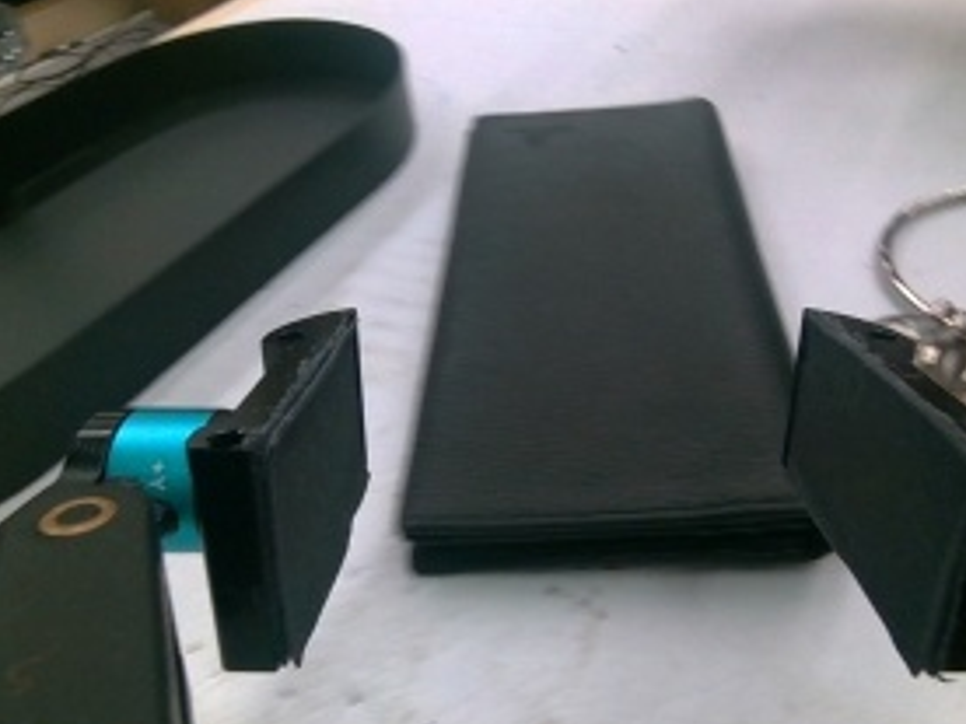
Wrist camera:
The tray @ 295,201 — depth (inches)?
10.0 in
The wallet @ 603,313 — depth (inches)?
8.0 in
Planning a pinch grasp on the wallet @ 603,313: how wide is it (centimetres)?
9.1 cm
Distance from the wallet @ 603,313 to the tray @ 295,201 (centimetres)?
11.6 cm
